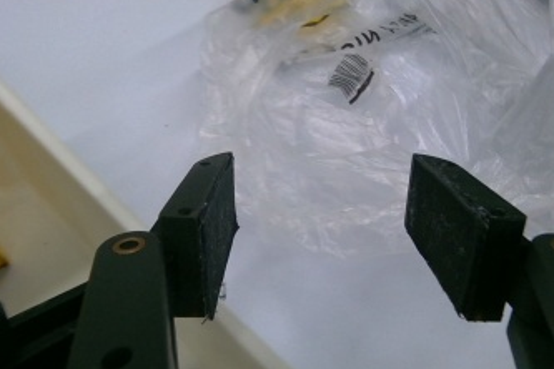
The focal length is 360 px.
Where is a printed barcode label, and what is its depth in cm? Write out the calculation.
Pixel: (350, 77)
Opposite edges: (338, 65), (365, 87)
Apparent size = √((365 - 338)² + (87 - 65)²) = 35 px
Physical size ≈ 2.5 cm
Distance = focal length × physical size / apparent size = 360 × 2.5 / 35 = 25.7 cm
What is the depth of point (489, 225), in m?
0.071
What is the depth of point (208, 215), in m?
0.078
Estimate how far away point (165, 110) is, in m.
0.225
